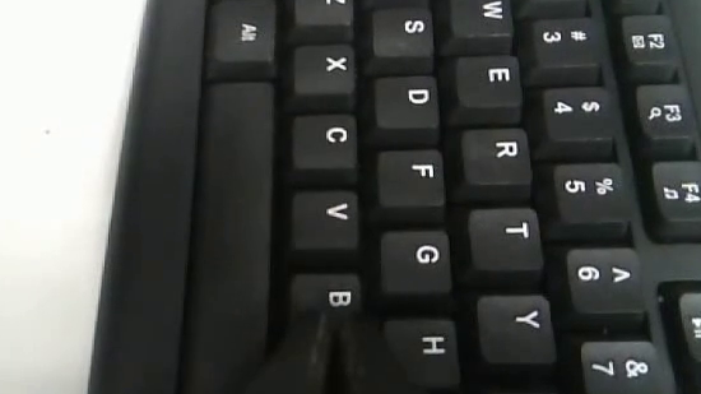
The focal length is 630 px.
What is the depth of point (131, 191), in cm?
14.6
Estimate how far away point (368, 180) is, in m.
0.139
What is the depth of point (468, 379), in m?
0.124
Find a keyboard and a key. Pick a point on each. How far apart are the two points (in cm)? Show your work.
Keyboard: at (458, 138), depth ~ 14.2 cm
Key: at (242, 23), depth ~ 15.5 cm
Offset across the image ~ 5.8 cm
Depth offset = 15.5 - 14.2 = 1.3 cm
Distance = sqrt(offset across the image**2 + depth offset**2) = sqrt(5.8**2 + 1.3**2) = 5.9 cm
